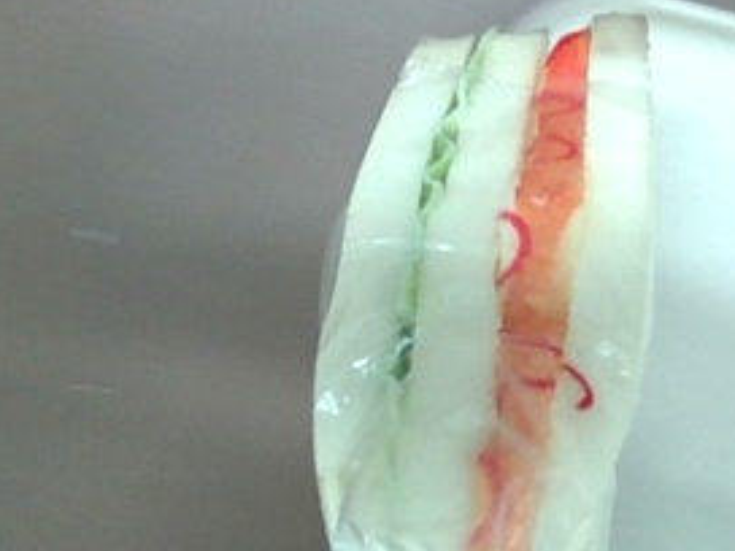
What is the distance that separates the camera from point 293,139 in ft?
0.946

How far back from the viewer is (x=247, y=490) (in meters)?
0.305

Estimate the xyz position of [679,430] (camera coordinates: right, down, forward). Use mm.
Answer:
(87, 43, 283)

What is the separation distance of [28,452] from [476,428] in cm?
20.9

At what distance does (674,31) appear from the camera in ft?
0.876

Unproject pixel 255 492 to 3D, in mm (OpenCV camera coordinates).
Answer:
(-30, 61, 305)

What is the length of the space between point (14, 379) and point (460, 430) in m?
0.205

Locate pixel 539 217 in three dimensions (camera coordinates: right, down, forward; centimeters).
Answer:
(2.5, -0.8, 14.9)

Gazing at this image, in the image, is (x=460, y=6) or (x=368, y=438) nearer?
(x=368, y=438)

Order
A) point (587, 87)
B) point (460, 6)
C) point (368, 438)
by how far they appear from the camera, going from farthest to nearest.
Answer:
point (460, 6)
point (587, 87)
point (368, 438)

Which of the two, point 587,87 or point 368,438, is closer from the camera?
point 368,438

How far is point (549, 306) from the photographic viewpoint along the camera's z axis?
14.2cm

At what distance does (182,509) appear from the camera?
1.012 ft

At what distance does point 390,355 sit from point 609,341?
0.030 meters

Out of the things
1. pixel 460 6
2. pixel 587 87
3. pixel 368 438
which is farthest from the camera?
pixel 460 6

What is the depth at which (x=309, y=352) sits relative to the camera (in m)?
0.297

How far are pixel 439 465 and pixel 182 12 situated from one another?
190mm

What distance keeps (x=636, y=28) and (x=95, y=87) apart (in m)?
0.169

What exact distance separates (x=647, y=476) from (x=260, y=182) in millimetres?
134

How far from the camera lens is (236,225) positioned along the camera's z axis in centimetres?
29.4

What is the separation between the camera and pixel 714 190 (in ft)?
0.892

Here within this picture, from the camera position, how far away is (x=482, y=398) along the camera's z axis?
136mm
